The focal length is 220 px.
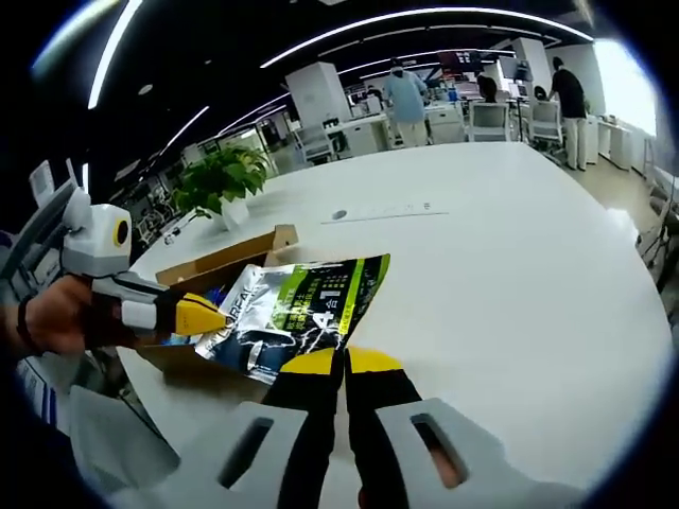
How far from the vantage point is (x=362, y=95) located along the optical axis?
5.127 metres

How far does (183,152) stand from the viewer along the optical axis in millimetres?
4885

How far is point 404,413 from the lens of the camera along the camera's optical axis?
0.053 meters

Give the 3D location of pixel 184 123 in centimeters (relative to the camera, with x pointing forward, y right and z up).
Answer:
(401.3, -403.6, 328.5)

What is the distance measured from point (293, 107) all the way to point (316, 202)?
5.894 m

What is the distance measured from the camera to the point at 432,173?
0.594 meters

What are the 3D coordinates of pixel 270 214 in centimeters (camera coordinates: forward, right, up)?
(72.9, -24.0, 12.3)

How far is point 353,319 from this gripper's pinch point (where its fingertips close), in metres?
0.020

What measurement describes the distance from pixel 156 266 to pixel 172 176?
6.003 metres

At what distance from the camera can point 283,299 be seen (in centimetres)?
18.4

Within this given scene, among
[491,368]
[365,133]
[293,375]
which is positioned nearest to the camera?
[293,375]

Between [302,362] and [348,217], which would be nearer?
[302,362]

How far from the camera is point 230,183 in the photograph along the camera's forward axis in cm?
65.2

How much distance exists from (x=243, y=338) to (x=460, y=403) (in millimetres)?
211

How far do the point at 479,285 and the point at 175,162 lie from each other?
7.195m

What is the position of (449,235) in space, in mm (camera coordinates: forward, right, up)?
(358, 190, 26)

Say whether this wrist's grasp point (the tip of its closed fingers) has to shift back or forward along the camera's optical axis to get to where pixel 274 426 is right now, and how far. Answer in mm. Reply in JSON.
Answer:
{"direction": "back", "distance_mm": 80}

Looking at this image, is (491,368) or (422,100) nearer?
(491,368)

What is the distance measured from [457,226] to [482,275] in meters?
0.130

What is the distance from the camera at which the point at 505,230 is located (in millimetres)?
317

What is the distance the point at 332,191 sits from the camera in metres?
0.704

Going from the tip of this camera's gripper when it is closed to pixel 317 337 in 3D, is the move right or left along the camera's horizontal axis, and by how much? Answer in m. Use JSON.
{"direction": "left", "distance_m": 0.027}

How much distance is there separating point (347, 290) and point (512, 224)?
1.173 feet

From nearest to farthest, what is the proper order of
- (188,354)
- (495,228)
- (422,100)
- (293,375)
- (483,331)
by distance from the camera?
(293,375)
(483,331)
(188,354)
(495,228)
(422,100)

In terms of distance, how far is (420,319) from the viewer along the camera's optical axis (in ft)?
0.836

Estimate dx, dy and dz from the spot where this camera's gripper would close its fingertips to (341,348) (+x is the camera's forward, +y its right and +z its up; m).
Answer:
(0.006, -0.011, -0.007)

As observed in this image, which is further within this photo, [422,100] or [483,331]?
[422,100]
